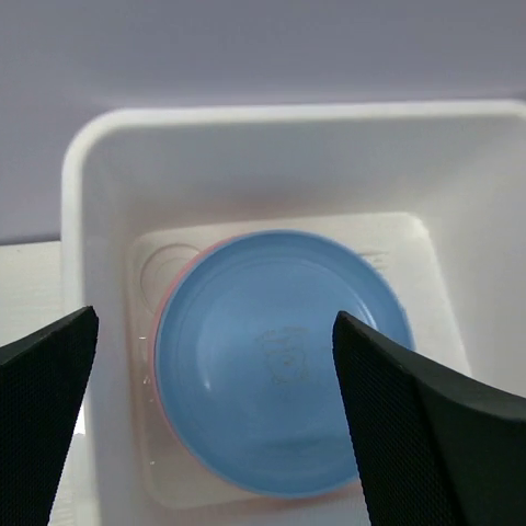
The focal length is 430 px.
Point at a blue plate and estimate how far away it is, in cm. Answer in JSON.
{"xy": [249, 393], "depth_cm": 33.4}
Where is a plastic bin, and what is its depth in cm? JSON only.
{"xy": [454, 194], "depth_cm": 38.6}
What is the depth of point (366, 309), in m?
0.36
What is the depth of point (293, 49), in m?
0.23
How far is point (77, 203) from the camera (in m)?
0.24
